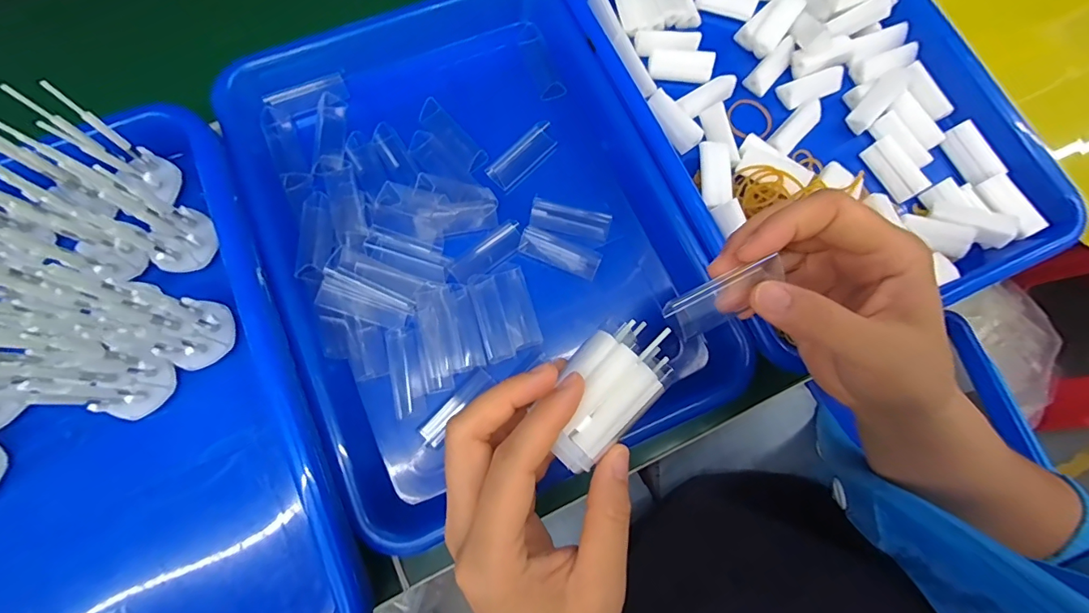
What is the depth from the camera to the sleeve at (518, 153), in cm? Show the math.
Opposite edges: (489, 178), (550, 125)
Actual size across the line of sight ≈ 5.8 cm
Apparent size = sqrt((550 - 489)^2 + (178 - 125)^2) = 81 px
Focal length ≈ 460 px
Distance from the camera = focal length * actual size / apparent size = 460 * 5.8 / 81 = 32.9 cm
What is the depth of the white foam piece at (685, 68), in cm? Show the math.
Opposite edges: (647, 65), (713, 67)
Actual size across the line of sight ≈ 4.9 cm
Apparent size = sqrt((713 - 647)^2 + (67 - 65)^2) = 66 px
Distance from the camera = focal length * actual size / apparent size = 460 * 4.9 / 66 = 34.2 cm
